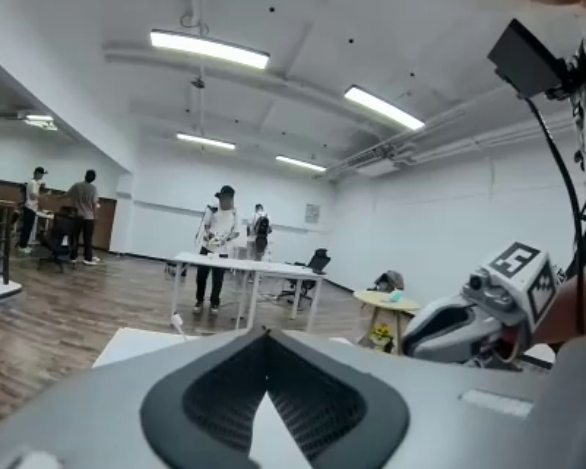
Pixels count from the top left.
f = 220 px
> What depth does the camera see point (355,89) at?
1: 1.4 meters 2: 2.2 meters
2
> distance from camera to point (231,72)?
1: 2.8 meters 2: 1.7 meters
1
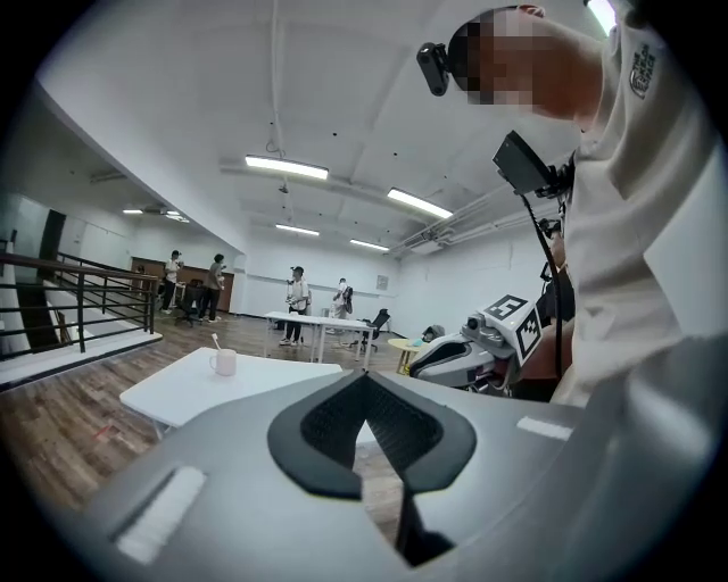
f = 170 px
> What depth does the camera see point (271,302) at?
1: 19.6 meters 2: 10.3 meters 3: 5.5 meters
3
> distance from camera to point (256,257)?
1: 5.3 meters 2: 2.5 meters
1
